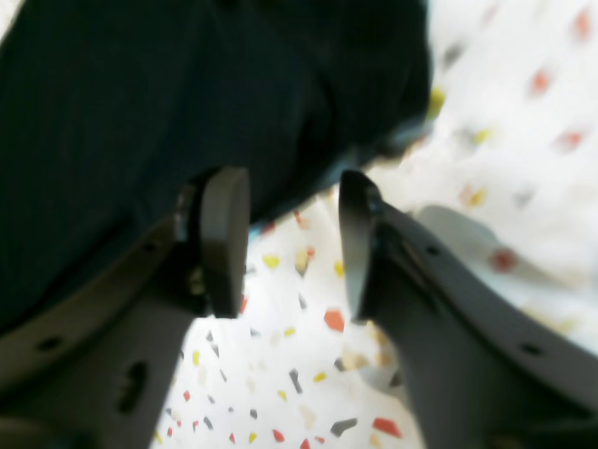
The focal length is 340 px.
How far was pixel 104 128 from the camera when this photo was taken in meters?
0.253

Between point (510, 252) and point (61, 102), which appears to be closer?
point (510, 252)

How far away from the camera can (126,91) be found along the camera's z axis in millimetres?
237

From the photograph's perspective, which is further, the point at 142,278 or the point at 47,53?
the point at 47,53

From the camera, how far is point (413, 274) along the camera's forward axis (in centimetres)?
7.8

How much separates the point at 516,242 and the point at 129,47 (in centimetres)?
27.1

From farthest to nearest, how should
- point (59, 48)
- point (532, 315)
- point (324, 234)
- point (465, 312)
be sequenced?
1. point (59, 48)
2. point (324, 234)
3. point (532, 315)
4. point (465, 312)

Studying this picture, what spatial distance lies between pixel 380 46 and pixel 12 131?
41.8 centimetres

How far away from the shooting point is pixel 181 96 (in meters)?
0.207

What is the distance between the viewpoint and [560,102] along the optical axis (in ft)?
0.433

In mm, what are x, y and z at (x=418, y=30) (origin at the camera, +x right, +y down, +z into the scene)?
(54, -88, 155)

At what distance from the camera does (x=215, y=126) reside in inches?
7.71

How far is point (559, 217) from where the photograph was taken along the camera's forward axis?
0.134 meters

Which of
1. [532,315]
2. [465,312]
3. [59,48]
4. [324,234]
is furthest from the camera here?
[59,48]

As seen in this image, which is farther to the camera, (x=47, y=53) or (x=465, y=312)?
(x=47, y=53)

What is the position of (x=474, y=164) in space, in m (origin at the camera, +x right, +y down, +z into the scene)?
(0.075, -0.025, 0.148)

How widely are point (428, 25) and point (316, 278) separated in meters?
0.133

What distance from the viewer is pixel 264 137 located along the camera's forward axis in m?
0.178

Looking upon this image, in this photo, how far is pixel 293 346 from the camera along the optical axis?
7.95 inches

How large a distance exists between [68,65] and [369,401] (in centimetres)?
36.3

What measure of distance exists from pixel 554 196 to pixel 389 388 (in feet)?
0.373

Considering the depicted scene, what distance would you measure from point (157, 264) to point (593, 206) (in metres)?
0.151

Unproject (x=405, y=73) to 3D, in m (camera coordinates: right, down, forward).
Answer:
(0.048, -0.069, 0.157)
